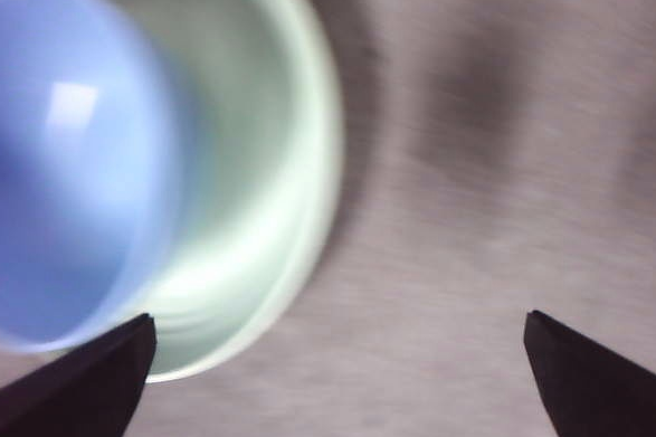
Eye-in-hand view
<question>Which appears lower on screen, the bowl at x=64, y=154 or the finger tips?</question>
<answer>the finger tips</answer>
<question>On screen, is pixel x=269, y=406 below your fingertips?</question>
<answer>yes</answer>
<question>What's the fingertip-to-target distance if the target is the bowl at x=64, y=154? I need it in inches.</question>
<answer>7.2</answer>
